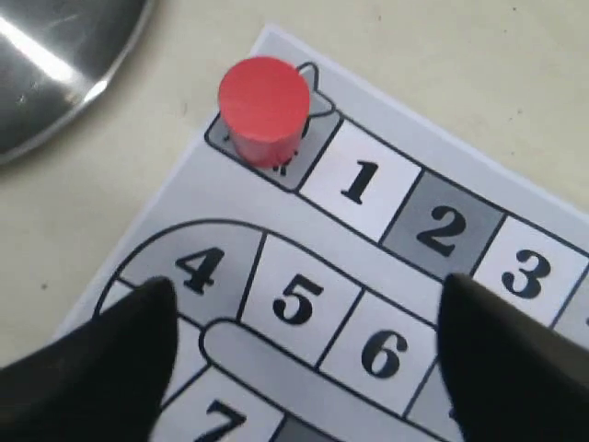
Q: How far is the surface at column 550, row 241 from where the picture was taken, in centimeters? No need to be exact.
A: 22 centimeters
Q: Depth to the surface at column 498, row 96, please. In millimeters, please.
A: 231 millimeters
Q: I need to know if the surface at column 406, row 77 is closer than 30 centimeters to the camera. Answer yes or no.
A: yes
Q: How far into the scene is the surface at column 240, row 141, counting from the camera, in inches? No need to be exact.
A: 7 inches
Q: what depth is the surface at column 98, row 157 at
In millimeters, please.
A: 214 millimeters
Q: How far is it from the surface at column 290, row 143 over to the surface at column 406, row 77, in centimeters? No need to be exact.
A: 8 centimeters
